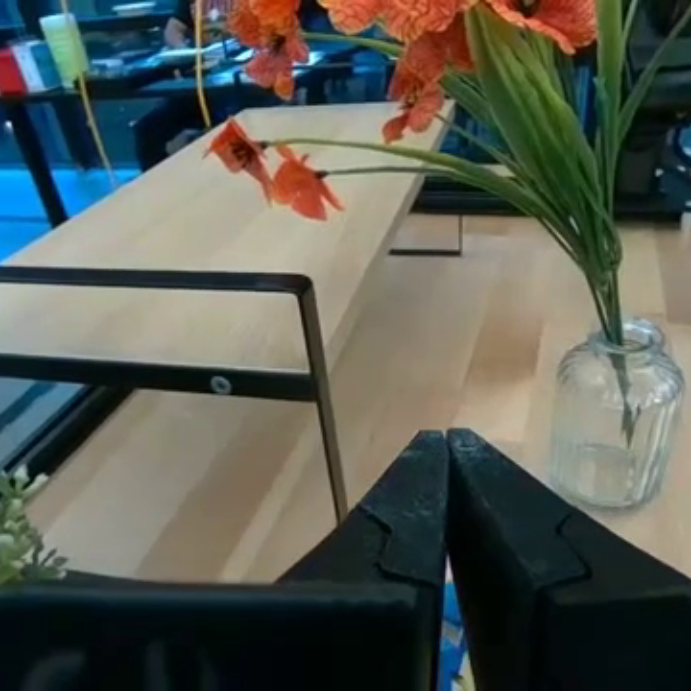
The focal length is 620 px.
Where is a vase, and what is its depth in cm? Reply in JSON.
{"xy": [620, 381], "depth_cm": 30.3}
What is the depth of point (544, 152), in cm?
22.9
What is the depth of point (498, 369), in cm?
45.8
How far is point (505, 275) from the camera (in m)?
0.58
